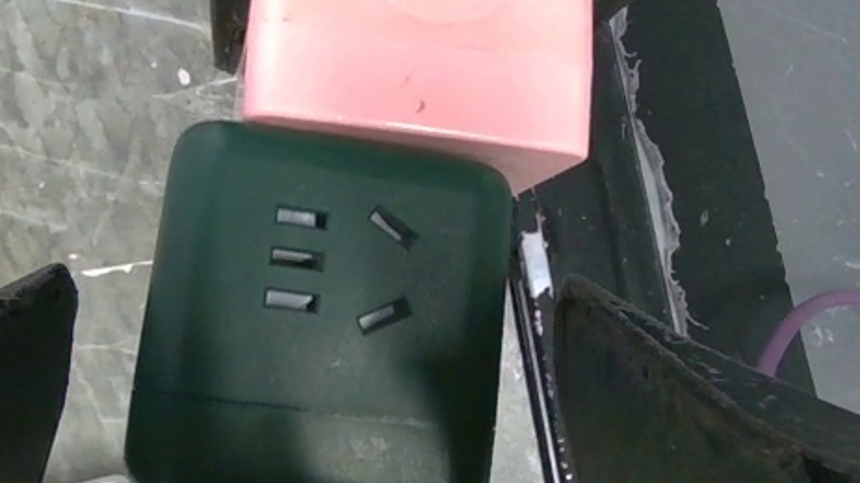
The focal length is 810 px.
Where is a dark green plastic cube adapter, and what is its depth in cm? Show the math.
Position in the image: (312, 402)
Edges: (147, 301), (501, 347)
Apparent size = √((501 − 147)² + (347 − 301)²) = 357 px
Actual size ≈ 5.5 cm
Depth = focal length × actual size / apparent size = 810 × 5.5 / 357 = 12.5 cm
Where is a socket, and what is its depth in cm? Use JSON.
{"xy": [422, 2], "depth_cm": 13.1}
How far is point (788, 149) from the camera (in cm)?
37.4
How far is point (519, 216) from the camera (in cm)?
37.1
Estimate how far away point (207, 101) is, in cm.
37.7
